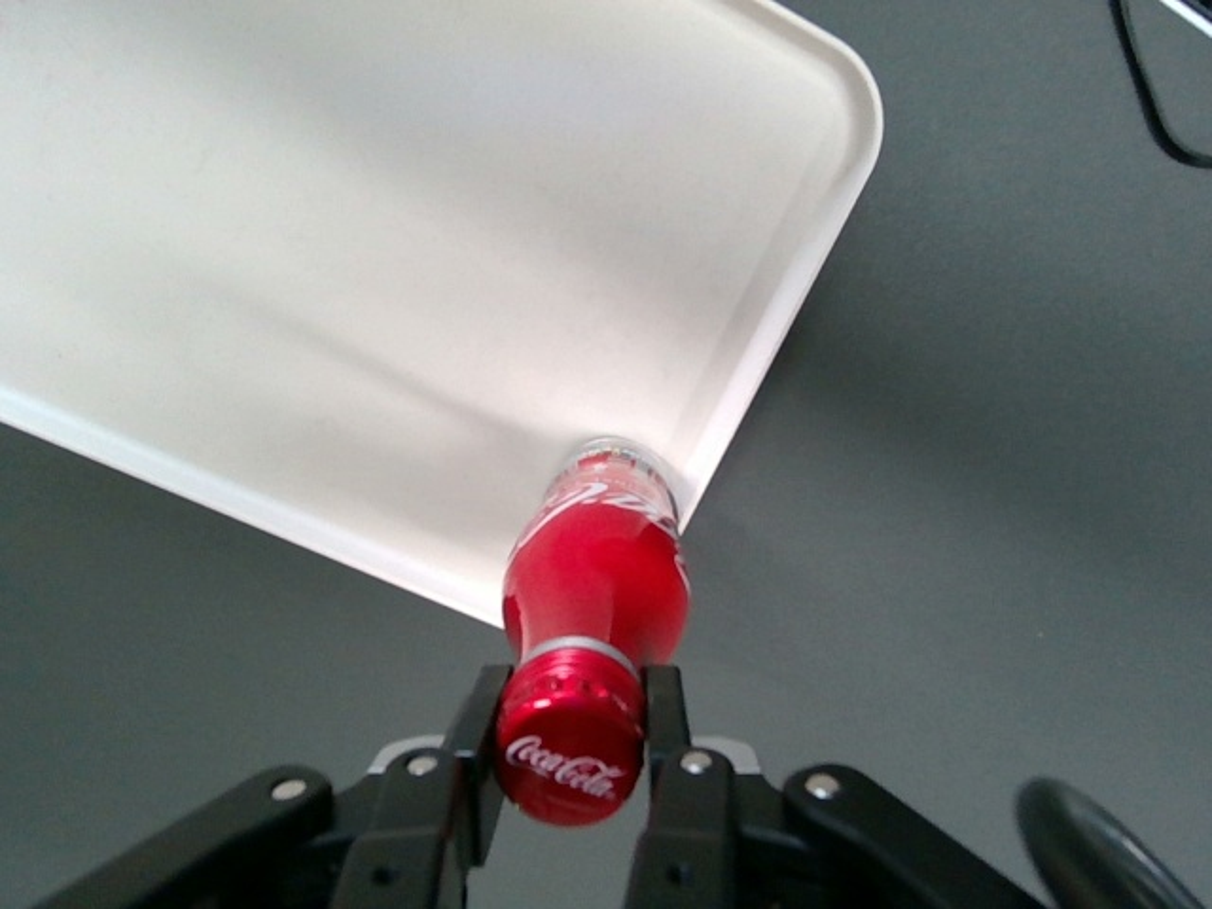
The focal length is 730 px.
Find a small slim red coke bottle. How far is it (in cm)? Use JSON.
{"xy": [595, 576], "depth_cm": 16.9}
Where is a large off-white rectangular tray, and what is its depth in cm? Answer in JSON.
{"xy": [343, 260], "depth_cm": 28.1}
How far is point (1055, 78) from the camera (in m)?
0.287
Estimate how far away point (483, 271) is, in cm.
28.6
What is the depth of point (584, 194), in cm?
28.3
